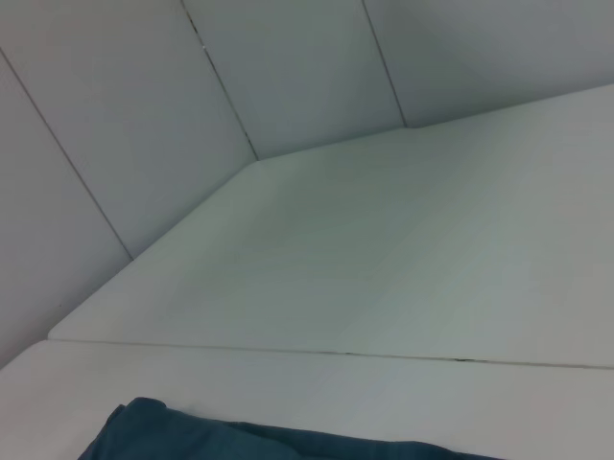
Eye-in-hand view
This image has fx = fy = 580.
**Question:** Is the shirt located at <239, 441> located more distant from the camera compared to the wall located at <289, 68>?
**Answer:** no

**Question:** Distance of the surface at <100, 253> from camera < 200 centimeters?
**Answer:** yes

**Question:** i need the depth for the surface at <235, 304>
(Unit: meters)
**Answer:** roughly 0.733 meters

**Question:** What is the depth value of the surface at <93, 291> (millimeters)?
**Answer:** roughly 1027 millimeters

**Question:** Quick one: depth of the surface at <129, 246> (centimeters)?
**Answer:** roughly 108.6 centimeters

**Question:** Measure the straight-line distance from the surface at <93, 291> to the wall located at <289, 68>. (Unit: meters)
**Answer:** roughly 0.552 meters

